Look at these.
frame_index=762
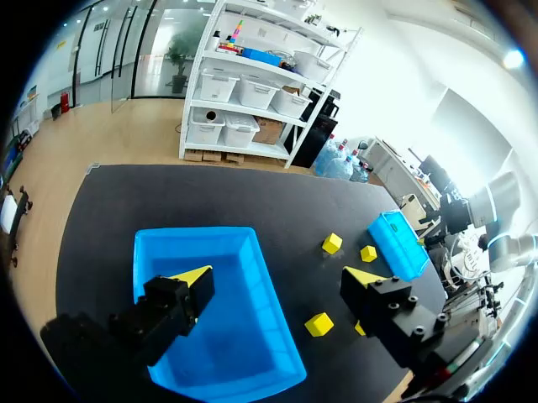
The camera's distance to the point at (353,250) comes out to 413 millimetres.
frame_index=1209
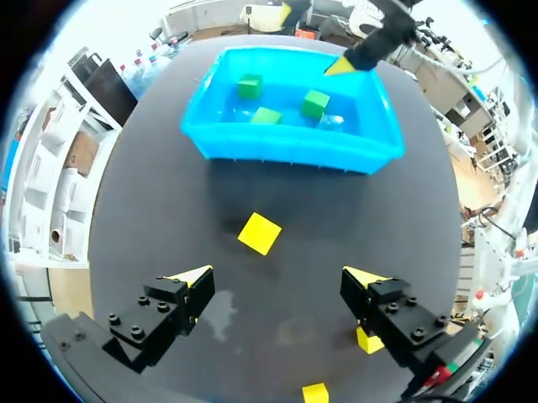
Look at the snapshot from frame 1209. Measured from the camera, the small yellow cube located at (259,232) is 163 millimetres away.
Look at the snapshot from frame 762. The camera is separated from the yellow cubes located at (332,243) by 360 millimetres.
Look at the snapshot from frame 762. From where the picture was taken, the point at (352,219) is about 498 millimetres away.
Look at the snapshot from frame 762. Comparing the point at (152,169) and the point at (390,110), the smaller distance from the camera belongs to the point at (152,169).
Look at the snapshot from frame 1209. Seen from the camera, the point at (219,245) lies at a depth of 186 millimetres.
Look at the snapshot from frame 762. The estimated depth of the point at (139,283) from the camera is 144 millimetres.
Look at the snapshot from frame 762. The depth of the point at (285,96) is 1314 millimetres.
